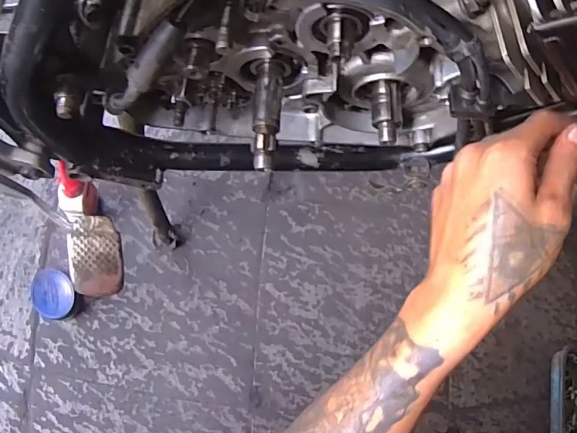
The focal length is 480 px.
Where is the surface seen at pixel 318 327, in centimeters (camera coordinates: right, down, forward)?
(3.7, 15.5, 65.4)

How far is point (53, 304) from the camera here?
53.1 centimetres

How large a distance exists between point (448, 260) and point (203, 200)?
470mm

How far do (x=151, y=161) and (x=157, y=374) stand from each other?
35.2 cm

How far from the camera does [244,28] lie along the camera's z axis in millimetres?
254

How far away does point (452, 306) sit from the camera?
224 mm

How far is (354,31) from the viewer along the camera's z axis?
0.243m

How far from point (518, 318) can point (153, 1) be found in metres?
0.754

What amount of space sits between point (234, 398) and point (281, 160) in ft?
1.220

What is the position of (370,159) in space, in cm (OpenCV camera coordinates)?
(6.7, -4.6, 38.2)

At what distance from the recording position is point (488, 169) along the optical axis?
8.77 inches

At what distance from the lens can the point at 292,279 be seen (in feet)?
2.171

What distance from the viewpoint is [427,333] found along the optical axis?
0.228 metres

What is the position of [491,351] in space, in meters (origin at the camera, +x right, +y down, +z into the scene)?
(0.315, 0.230, 0.706)

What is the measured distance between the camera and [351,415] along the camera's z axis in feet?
0.814

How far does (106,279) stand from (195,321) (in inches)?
12.12

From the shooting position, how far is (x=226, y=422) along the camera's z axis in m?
0.592
